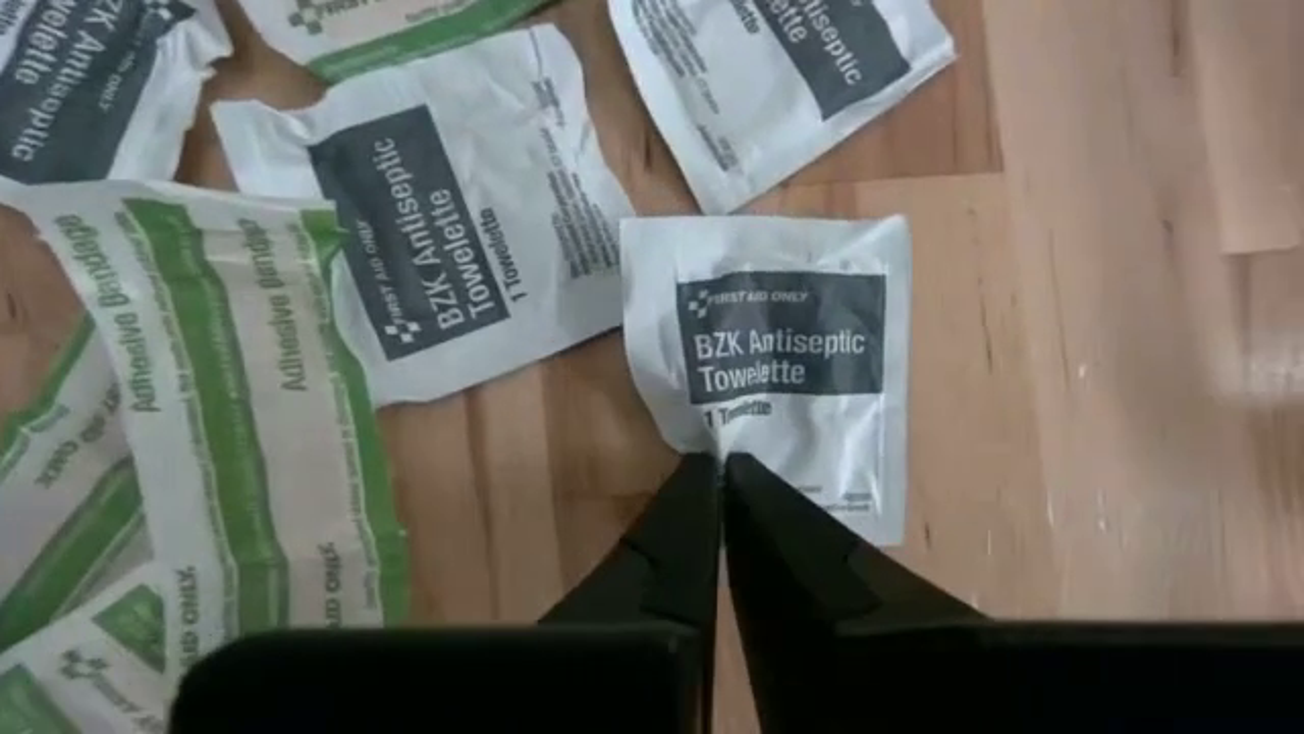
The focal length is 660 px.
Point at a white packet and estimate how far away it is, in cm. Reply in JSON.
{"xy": [767, 298], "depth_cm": 8.6}
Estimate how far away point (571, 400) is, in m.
0.084
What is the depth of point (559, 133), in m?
0.083
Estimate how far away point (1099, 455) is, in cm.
9.8
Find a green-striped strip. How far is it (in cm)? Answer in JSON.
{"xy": [265, 612], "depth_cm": 7.6}
